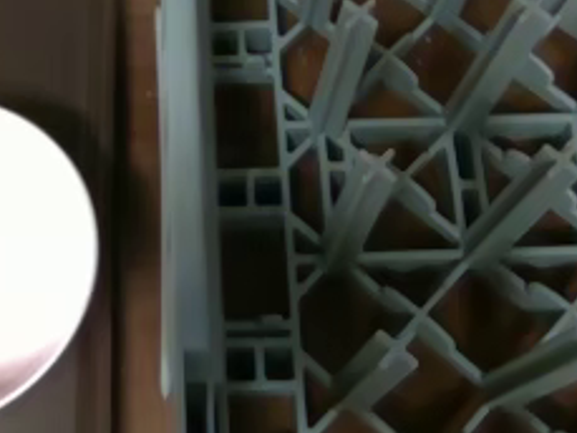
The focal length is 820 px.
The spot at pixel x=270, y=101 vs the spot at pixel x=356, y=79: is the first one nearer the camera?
No
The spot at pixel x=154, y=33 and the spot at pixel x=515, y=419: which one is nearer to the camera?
The spot at pixel x=515, y=419
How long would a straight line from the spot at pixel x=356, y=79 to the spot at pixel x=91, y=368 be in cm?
~14.1 cm
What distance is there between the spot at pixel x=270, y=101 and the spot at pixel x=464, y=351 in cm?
~12.3 cm
